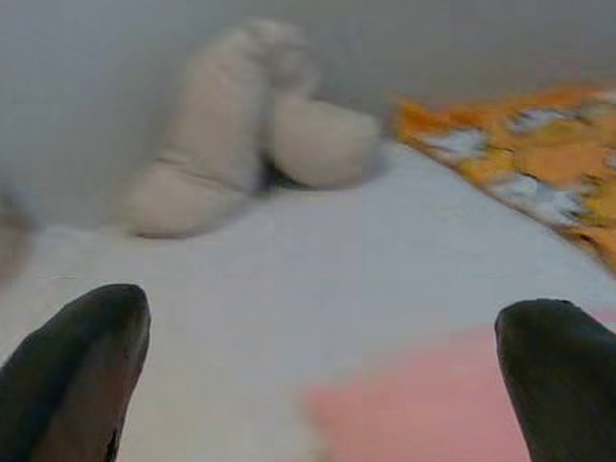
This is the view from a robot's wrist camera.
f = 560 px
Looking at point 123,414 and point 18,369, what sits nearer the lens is point 18,369.
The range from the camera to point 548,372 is 0.084 meters.
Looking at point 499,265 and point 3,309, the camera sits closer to point 499,265.
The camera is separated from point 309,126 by 0.928 meters.
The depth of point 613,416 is 0.068 meters.
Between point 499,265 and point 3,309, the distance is 0.688 meters.
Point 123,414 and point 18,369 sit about 0.031 meters from each other.
